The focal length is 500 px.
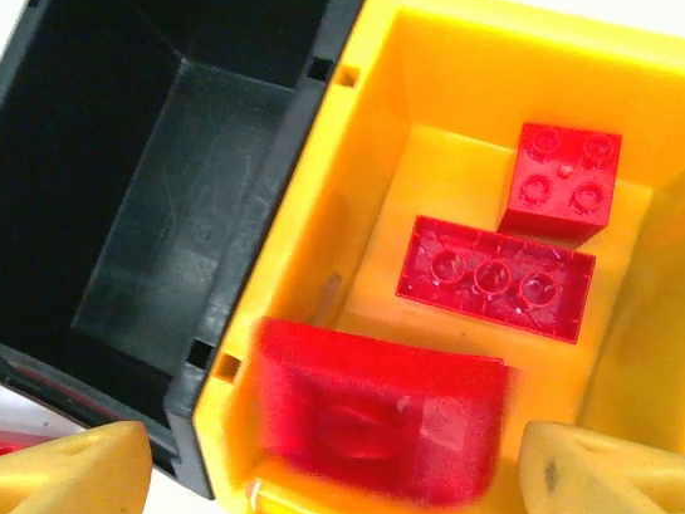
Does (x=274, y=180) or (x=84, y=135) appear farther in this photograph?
(x=84, y=135)

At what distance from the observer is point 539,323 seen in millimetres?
175

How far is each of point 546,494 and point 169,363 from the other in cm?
17.7

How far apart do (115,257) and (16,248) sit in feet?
0.158

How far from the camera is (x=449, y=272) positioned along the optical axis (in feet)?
0.603

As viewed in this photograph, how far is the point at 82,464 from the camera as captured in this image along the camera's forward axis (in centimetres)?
7.2

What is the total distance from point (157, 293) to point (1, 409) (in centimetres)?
10.0

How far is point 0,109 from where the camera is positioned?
0.168 metres

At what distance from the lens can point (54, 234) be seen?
0.207 metres

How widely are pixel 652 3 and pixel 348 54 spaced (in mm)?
150

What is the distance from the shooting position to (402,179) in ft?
0.697

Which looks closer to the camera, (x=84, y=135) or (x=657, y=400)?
(x=657, y=400)

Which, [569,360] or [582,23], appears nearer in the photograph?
[582,23]

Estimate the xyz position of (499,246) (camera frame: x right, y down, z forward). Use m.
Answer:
(0.057, -0.004, 0.180)

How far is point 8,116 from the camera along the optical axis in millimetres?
171

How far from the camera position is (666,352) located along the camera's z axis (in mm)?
135

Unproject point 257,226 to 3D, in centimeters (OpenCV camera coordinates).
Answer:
(-2.4, -0.9, 14.0)

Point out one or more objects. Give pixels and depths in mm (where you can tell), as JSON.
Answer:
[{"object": "blurred red lego", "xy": [382, 412]}, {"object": "orange-yellow container", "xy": [458, 93], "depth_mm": 179}]
